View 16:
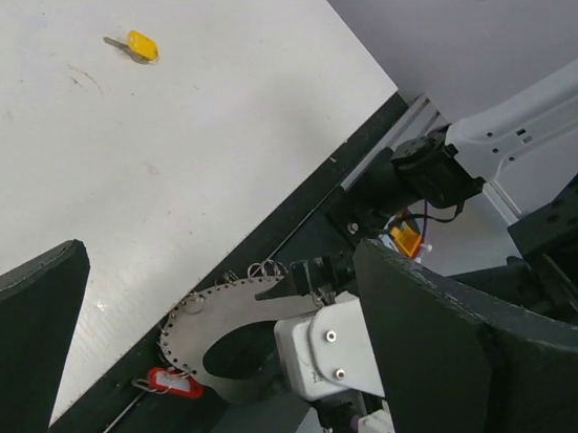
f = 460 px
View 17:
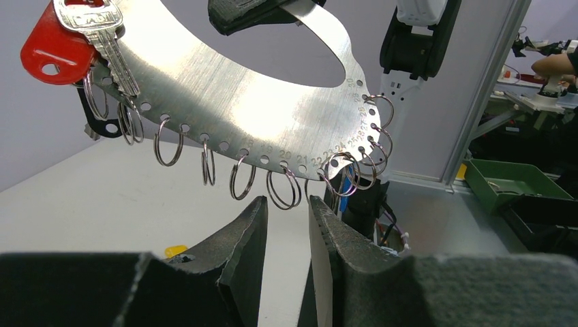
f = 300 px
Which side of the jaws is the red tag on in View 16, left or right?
left
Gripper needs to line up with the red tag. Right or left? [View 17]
left
